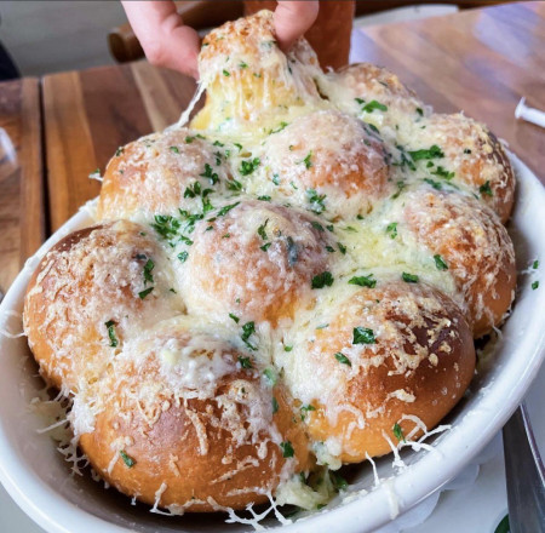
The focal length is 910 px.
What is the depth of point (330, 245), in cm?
32.1
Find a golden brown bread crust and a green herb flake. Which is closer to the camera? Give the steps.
Golden brown bread crust: pixel (194, 427), depth: about 27.8 cm
Green herb flake: pixel (426, 153), depth: about 36.3 cm
Depths: 27.8 < 36.3
Closer to the camera: golden brown bread crust
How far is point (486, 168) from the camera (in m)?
0.359
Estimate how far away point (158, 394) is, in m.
0.282
